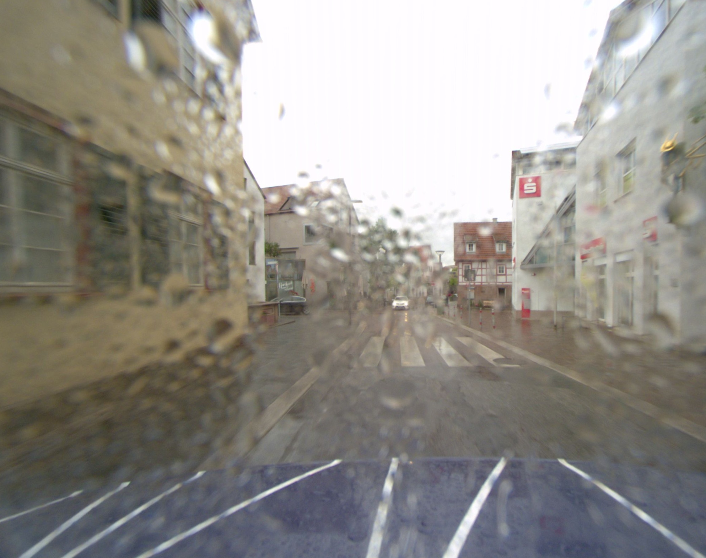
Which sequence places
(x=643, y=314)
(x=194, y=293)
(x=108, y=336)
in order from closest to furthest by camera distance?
(x=108, y=336) < (x=194, y=293) < (x=643, y=314)

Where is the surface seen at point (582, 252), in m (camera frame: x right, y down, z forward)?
(10.62, -1.22, 13.59)

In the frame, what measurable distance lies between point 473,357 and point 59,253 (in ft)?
26.4

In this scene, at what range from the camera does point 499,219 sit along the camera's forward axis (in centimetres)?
3934

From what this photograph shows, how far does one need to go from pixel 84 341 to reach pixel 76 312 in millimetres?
322

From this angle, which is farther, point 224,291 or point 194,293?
point 224,291

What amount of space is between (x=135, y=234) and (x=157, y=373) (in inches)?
70.5

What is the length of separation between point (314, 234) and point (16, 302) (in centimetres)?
3862

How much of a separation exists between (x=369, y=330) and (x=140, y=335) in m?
11.0

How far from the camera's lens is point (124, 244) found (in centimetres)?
424

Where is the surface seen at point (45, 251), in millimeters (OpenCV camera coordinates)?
(-2892, -248, 3567)

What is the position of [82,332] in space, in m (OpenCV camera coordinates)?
(-2.69, 0.56, 3.69)

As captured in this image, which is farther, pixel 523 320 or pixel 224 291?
pixel 523 320

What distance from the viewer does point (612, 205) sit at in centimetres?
1080

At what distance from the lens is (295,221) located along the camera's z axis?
39.4 meters

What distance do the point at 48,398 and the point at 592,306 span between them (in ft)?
51.9

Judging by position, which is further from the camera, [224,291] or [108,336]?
[224,291]

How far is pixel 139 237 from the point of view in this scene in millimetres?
4405

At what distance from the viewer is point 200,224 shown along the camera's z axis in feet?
19.1

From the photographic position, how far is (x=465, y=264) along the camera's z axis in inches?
1436

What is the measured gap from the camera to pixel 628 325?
1015 cm

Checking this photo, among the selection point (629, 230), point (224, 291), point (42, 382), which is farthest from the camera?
point (629, 230)

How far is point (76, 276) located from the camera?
3.68 m
